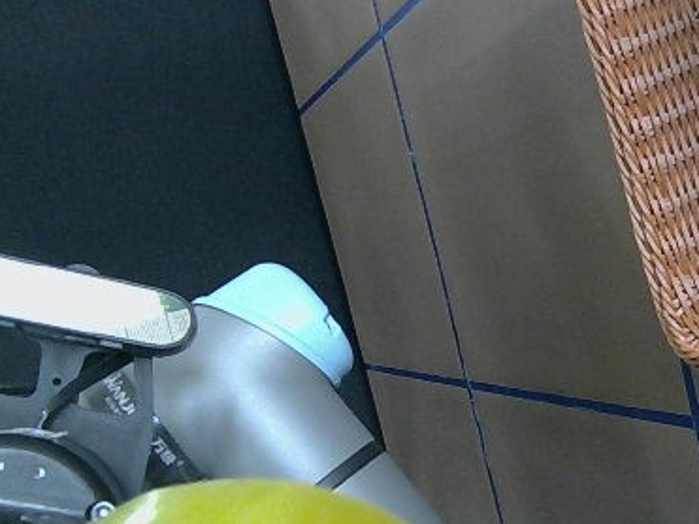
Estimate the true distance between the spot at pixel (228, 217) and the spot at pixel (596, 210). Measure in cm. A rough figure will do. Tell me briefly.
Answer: ~79 centimetres
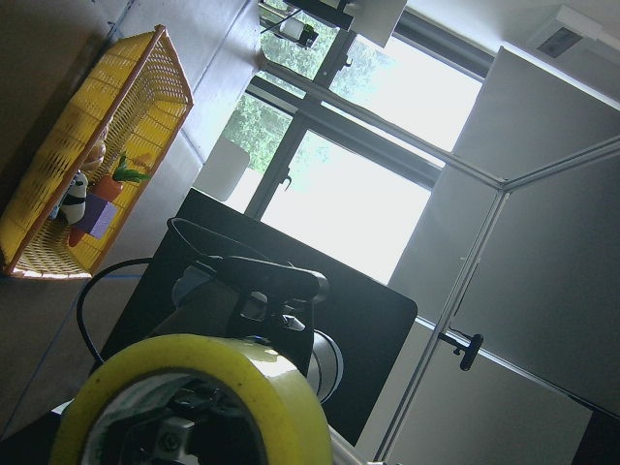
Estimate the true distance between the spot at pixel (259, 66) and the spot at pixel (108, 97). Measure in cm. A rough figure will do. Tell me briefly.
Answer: ~97 centimetres
